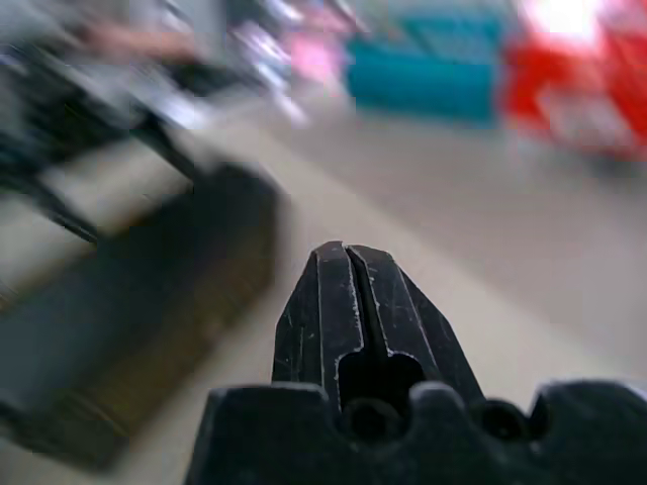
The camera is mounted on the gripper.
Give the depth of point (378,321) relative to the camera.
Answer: 6.6 cm
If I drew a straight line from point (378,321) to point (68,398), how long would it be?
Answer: 18.2 cm
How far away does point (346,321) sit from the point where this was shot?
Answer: 6.6 cm
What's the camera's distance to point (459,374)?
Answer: 6.1 cm
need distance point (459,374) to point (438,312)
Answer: 1.2 cm
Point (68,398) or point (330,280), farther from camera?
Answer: point (68,398)
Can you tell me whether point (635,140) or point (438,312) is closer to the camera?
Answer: point (438,312)
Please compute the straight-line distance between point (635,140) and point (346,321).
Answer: 43.8 cm
